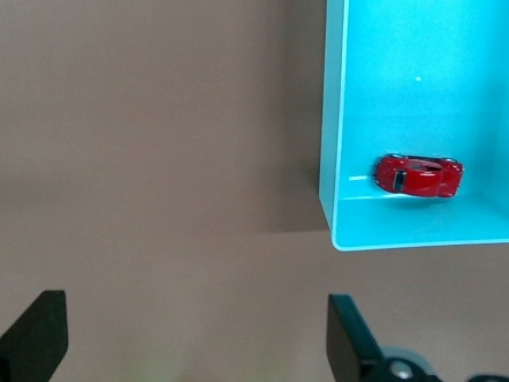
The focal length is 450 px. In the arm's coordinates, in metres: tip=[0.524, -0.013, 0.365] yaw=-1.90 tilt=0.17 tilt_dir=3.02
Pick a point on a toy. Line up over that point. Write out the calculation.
Toy: at (412, 174)
Spot straight below the gripper: (205, 105)
Error right in the picture ≈ 0.236 m
Error up in the picture ≈ -0.077 m
Picture right, in the arm's axes = (cos(yaw), sin(yaw)) = (cos(-1.90), sin(-1.90)) = (-0.323, -0.946)
Picture up, in the arm's axes = (-sin(yaw), cos(yaw)) = (0.946, -0.323)
Move = error right × picture right + error up × picture up = 0.236 × (-0.323, -0.946) + (-0.077) × (0.946, -0.323) = (-0.149, -0.198) m
Target = tip + move = (0.524, -0.013) + (-0.149, -0.198) = (0.375, -0.211) m
Length of the move = √((-0.149)² + (-0.198)²) = 0.248 m
Lined up already (within 0.02 m)? 0.248 ≥ 0.02, so no
